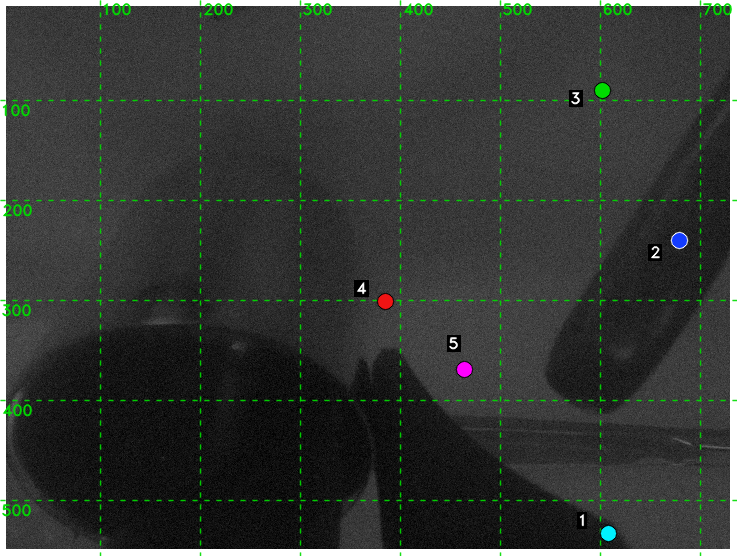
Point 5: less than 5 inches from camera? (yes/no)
no
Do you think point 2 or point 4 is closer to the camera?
point 2
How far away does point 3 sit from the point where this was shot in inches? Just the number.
5.7
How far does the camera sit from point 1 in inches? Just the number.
2.2
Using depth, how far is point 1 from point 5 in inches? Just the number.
5.4
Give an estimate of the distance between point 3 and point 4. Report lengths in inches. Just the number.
3.5
